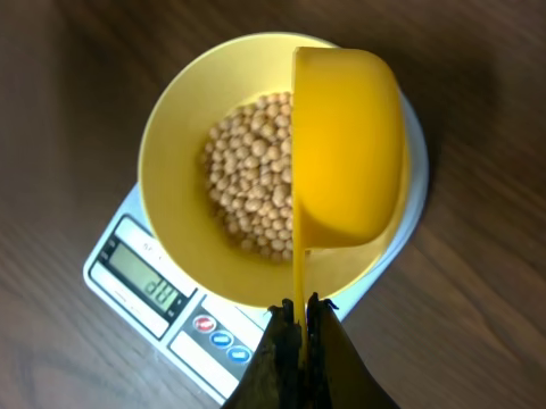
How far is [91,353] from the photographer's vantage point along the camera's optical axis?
0.891ft

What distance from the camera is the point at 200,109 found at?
183 mm

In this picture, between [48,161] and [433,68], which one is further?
[48,161]

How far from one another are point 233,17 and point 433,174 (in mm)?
166

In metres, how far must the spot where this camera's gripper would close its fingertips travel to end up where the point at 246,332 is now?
0.140

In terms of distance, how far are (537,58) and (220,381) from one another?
27.6 centimetres

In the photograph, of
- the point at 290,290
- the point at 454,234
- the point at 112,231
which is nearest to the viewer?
the point at 290,290

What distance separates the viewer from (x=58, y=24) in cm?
27.2

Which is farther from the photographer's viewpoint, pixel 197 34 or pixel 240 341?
pixel 197 34

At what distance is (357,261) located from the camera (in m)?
0.159

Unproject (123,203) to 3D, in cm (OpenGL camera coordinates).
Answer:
(-9.5, 0.0, -24.1)

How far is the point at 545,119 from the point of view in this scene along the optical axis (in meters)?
0.208

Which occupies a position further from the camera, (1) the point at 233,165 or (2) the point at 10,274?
(2) the point at 10,274

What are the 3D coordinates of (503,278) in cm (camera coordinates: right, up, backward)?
(13.9, -4.5, -21.5)

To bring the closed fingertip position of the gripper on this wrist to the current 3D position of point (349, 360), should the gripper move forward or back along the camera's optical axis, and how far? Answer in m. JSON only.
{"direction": "back", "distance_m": 0.028}

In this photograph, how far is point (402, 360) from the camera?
22.7 cm

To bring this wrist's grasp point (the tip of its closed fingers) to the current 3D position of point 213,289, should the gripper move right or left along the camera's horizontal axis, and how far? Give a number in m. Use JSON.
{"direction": "left", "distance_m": 0.031}

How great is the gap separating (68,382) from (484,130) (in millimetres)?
332

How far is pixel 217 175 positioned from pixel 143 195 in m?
0.043

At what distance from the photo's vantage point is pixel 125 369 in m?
0.266

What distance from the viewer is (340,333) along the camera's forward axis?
7.6 cm

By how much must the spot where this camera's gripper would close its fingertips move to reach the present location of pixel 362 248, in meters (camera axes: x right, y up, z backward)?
(0.035, 0.015, -0.069)

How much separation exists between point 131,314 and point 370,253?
17.2 cm

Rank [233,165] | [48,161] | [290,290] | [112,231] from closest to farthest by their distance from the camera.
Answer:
1. [290,290]
2. [233,165]
3. [112,231]
4. [48,161]

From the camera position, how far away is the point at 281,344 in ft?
0.240

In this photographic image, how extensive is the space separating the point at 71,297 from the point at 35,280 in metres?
0.031

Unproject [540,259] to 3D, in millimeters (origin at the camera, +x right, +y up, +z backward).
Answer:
(160, -33, -210)
